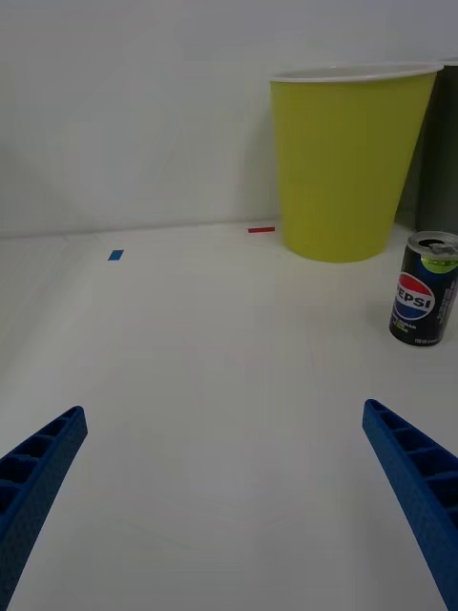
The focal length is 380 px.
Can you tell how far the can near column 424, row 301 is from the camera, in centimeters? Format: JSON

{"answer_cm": 34.6}

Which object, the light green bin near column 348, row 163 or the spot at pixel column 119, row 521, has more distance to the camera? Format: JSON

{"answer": "light green bin near column 348, row 163"}

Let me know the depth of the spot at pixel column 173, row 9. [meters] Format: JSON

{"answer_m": 0.506}

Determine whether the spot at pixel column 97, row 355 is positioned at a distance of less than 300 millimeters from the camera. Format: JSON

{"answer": false}

